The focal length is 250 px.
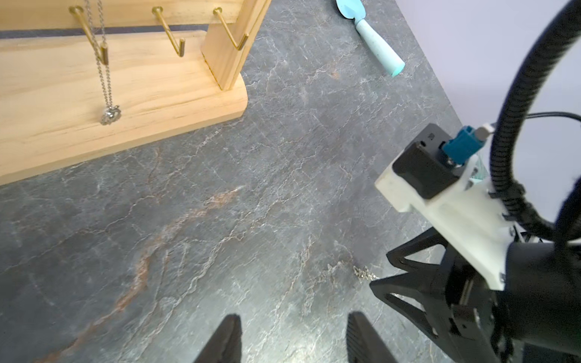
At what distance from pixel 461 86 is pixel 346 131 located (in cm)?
37.9

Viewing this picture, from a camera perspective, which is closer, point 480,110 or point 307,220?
point 307,220

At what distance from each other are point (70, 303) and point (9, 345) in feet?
0.094

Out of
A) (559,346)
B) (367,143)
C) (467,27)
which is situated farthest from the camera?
(467,27)

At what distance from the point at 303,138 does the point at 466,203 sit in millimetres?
177

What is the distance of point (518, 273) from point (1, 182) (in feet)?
1.003

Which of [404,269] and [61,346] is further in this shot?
[404,269]

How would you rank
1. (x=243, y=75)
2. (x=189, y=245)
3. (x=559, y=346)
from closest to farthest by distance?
(x=559, y=346)
(x=189, y=245)
(x=243, y=75)

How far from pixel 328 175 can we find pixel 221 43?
0.537ft

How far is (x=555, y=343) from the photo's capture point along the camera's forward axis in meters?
0.131

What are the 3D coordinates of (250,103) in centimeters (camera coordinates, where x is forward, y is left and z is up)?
(26.9, 4.2, 7.8)

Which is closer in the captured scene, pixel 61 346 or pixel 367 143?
pixel 61 346

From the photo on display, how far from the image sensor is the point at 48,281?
0.491 ft

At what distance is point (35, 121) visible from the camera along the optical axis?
162mm

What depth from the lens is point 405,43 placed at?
20.34 inches

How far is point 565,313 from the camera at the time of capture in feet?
0.404

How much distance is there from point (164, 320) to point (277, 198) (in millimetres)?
129

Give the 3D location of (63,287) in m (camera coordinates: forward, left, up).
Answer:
(0.152, 0.138, -0.061)

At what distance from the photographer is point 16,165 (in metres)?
0.152

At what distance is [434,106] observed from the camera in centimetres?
48.8

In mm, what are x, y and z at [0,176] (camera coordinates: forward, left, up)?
(147, 170, 3)

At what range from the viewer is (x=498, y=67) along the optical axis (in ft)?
1.640

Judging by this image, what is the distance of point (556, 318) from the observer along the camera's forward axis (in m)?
0.126
